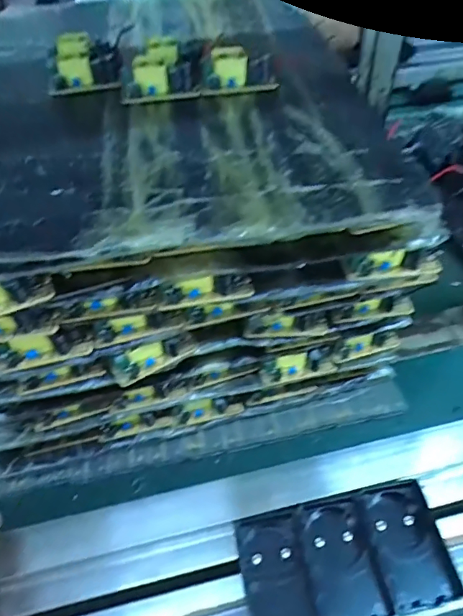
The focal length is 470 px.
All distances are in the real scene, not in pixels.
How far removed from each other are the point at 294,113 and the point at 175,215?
0.485 feet

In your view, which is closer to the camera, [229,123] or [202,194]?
[202,194]

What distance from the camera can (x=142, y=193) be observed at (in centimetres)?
29.7

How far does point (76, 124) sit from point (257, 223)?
0.643 feet

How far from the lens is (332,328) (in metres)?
0.375

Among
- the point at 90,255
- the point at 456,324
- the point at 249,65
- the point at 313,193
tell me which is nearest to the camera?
the point at 90,255

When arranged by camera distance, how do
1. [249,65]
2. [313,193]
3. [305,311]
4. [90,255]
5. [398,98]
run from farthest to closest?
[398,98]
[249,65]
[305,311]
[313,193]
[90,255]

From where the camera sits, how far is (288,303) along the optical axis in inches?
13.76

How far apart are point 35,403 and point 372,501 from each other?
0.263 m

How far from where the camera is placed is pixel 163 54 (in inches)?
15.61

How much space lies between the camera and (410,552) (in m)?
0.303

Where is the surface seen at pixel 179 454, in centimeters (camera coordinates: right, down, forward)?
(-4.5, 12.8, 40.8)

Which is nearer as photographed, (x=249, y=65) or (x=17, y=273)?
(x=17, y=273)

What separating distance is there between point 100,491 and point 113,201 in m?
0.250

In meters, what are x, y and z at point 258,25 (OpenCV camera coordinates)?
(0.029, -0.302, 0.502)

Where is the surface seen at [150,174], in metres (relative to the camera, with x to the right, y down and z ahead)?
(-0.053, -0.088, 0.311)

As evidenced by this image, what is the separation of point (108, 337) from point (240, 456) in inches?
6.58

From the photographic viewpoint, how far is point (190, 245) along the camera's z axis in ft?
0.898

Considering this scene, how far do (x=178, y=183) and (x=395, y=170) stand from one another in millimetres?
142

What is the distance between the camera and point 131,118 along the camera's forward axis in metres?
0.372

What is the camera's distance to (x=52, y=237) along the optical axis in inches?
10.89

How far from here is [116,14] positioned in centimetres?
53.6
